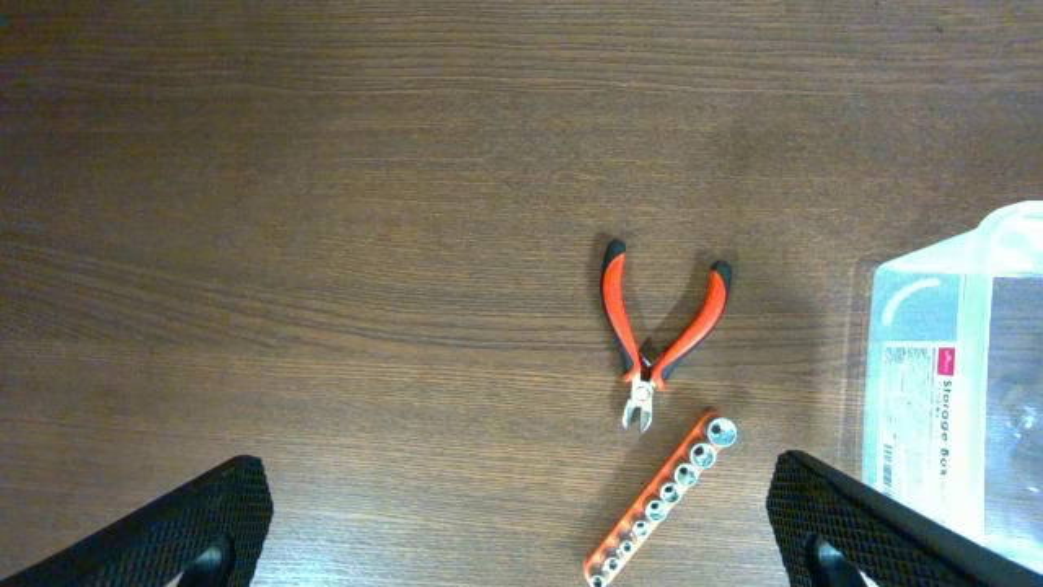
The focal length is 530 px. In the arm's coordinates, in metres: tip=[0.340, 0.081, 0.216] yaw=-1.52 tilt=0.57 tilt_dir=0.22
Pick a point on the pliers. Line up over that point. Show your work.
Pliers: at (646, 374)
Going straight down, the gripper lands at: (561, 390)
Offset right in the picture ≈ 0.050 m
Offset up in the picture ≈ 0.010 m
Picture right, in the arm's axes = (cos(yaw), sin(yaw)) = (cos(-1.52), sin(-1.52)) = (0.051, -0.999)
Picture up, in the arm's axes = (-sin(yaw), cos(yaw)) = (0.999, 0.051)
Move = offset right · picture right + offset up · picture up = 0.050 · (0.051, -0.999) + 0.010 · (0.999, 0.051) = (0.013, -0.049) m
Goal = tip + move = (0.340, 0.081) + (0.013, -0.049) = (0.353, 0.032) m
Distance to move = √(0.013² + (-0.049)²) = 0.051 m
Lined up already (within 0.02 m)? 0.051 ≥ 0.02, so no
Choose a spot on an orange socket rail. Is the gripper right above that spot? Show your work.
Orange socket rail: at (711, 437)
Going straight down, the gripper lands at: (561, 390)
Offset right in the picture ≈ 0.085 m
Offset up in the picture ≈ -0.024 m
Picture right, in the arm's axes = (cos(yaw), sin(yaw)) = (cos(-1.52), sin(-1.52)) = (0.051, -0.999)
Picture up, in the arm's axes = (-sin(yaw), cos(yaw)) = (0.999, 0.051)
Move = offset right · picture right + offset up · picture up = 0.085 · (0.051, -0.999) + (-0.024) · (0.999, 0.051) = (-0.020, -0.086) m
Goal = tip + move = (0.340, 0.081) + (-0.020, -0.086) = (0.320, -0.005) m
Distance to move = √((-0.020)² + (-0.086)²) = 0.088 m
Lined up (within 0.02 m)? 0.088 ≥ 0.02, so no
